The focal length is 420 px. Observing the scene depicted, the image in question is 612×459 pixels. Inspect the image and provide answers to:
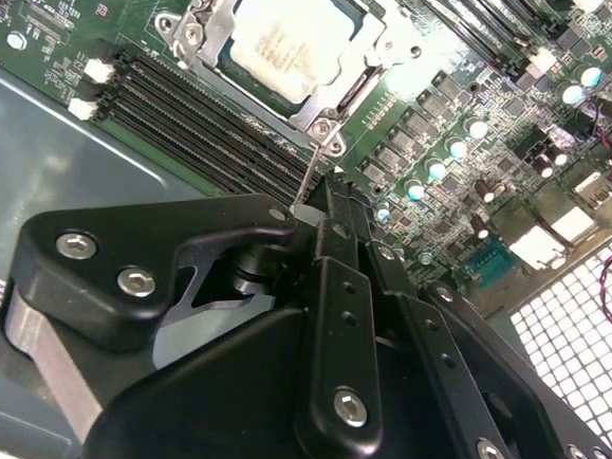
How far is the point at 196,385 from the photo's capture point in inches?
2.46

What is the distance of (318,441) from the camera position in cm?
5.8

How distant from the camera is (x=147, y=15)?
17.9 cm

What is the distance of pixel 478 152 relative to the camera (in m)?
0.20

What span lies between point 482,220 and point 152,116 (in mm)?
176

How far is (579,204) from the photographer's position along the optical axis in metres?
0.20

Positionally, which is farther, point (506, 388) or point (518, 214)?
point (518, 214)

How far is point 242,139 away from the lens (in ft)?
0.67

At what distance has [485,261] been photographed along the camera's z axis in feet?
0.76

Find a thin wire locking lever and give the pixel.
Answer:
(308,175)

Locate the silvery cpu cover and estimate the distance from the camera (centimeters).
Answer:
(341, 93), 18.7 centimeters

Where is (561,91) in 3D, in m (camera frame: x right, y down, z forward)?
(0.112, -0.060, 0.180)

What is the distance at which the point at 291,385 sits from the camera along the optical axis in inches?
2.75

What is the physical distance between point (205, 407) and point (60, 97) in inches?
7.68

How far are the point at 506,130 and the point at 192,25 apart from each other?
150mm

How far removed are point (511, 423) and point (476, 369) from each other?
0.01m

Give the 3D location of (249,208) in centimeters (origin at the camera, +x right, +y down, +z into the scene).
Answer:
(-1.4, -0.5, 10.7)

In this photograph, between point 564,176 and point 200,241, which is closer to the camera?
point 200,241

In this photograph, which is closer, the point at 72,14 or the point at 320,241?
the point at 320,241
